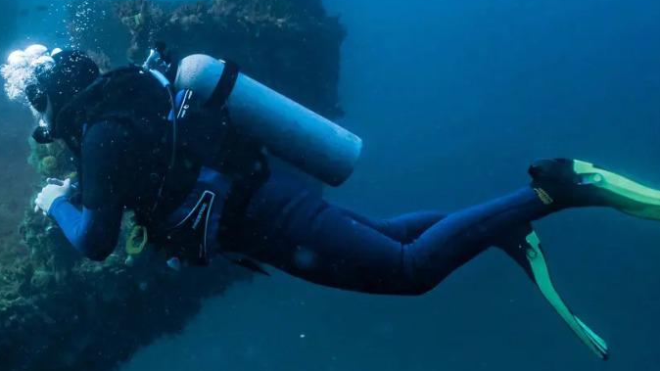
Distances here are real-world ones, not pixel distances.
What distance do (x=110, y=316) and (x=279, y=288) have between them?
60.4ft

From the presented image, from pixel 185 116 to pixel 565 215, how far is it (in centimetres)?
4556

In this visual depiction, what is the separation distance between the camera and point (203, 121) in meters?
4.31

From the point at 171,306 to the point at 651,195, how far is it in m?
6.21

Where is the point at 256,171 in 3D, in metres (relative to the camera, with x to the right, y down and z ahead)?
(-0.54, -0.10, 4.59)

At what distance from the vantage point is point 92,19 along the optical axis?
1721cm

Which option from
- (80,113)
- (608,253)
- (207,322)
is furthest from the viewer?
(608,253)

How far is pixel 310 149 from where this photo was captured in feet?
15.9

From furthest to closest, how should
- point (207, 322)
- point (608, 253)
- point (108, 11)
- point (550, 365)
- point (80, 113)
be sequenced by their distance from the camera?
point (608, 253) > point (550, 365) > point (207, 322) > point (108, 11) > point (80, 113)

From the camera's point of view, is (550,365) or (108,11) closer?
(108,11)

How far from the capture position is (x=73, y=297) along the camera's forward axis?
7.18 meters

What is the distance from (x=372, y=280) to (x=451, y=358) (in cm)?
2437

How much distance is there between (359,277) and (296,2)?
10.9 meters

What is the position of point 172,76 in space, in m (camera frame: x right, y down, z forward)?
(-1.14, -0.79, 4.61)

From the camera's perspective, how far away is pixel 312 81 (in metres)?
13.7

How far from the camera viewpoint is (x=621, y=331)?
1418 inches

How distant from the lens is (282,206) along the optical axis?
15.0ft

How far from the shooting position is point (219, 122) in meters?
4.40

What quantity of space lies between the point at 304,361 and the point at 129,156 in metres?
21.1

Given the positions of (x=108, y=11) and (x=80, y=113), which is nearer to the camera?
(x=80, y=113)

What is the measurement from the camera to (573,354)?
102ft

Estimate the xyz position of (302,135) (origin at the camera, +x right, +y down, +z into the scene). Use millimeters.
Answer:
(-235, -360, 4786)

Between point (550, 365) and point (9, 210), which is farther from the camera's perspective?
point (550, 365)
